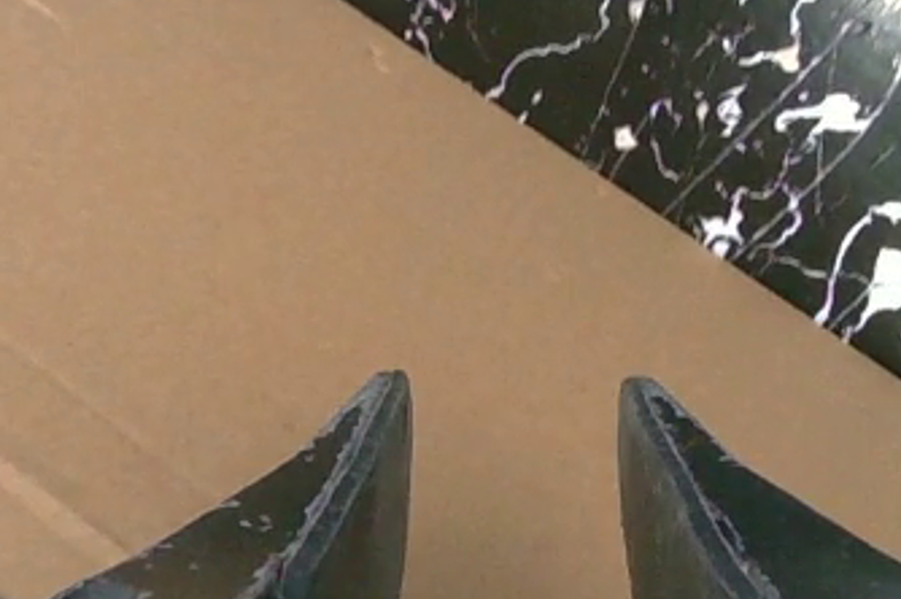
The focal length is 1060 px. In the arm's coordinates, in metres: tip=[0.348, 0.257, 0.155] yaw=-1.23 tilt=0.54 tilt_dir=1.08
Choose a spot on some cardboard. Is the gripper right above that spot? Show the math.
Cardboard: pixel (41, 214)
Going straight down, the gripper lands at: (727, 75)
Error right in the picture ≈ -0.085 m
Error up in the picture ≈ 0.012 m (measured parallel to the ground, though from here the point appears below the landing spot)
Picture right, in the arm's axes = (cos(yaw), sin(yaw)) = (cos(-1.23), sin(-1.23)) = (0.334, -0.942)
Picture up, in the arm's axes = (-sin(yaw), cos(yaw)) = (0.942, 0.334)
Move = error right × picture right + error up × picture up = -0.085 × (0.334, -0.942) + 0.012 × (0.942, 0.334) = (-0.017, 0.084) m
Goal = tip + move = (0.348, 0.257) + (-0.017, 0.084) = (0.331, 0.341) m
Distance to move = √((-0.017)² + 0.084²) = 0.086 m
Lined up (within 0.02 m)? 0.086 ≥ 0.02, so no
